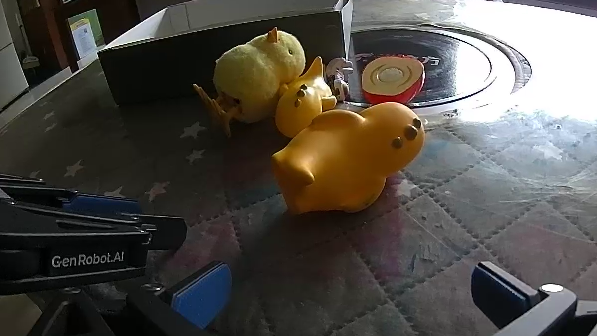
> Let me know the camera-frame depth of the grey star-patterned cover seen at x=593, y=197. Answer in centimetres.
around 20.1 centimetres
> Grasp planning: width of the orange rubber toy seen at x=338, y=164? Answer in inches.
around 2.2 inches
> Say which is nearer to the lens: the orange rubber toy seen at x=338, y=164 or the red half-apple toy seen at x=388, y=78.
the orange rubber toy
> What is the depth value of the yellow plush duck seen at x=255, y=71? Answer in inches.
around 10.0 inches
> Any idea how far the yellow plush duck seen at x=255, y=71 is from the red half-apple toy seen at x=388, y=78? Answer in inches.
around 4.4 inches
